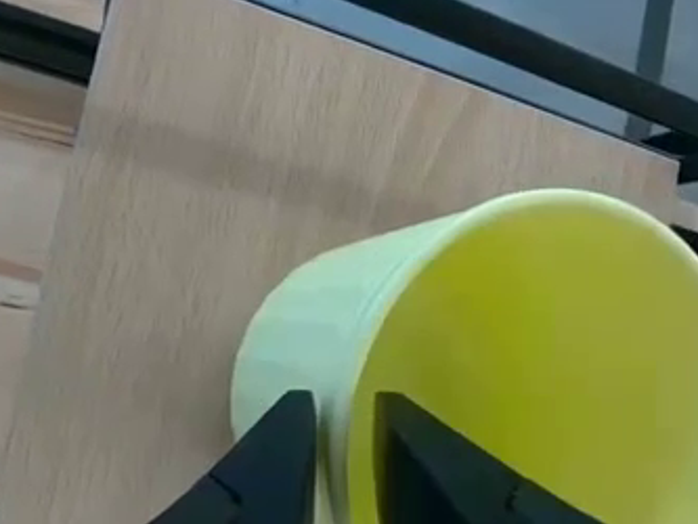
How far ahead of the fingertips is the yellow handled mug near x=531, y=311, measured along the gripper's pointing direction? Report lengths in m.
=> 0.046 m
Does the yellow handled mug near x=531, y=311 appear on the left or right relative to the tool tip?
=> right
